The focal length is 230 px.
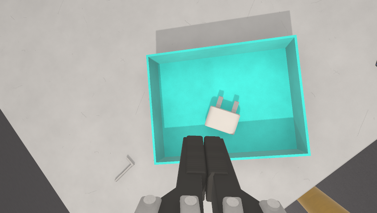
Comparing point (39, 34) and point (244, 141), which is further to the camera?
point (39, 34)

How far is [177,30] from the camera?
0.342m

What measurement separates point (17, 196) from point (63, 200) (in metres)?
1.364

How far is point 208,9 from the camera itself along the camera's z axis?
1.104 feet

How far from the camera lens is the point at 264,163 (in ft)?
1.026

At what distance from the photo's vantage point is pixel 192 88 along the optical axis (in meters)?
0.331

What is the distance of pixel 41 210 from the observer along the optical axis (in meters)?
1.345

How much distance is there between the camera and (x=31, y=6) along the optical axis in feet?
1.264

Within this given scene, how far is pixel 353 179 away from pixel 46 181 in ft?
5.367

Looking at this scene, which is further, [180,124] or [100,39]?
[100,39]

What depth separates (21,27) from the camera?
1.267ft

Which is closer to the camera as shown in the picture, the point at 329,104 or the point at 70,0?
the point at 329,104

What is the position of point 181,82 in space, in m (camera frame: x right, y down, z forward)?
(-0.010, -0.034, 0.334)

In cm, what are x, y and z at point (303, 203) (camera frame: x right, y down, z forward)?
(41.1, 34.6, 82.1)

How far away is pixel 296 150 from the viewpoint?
0.290 meters

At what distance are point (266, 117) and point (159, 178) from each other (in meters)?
0.175

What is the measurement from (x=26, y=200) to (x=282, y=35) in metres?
1.646
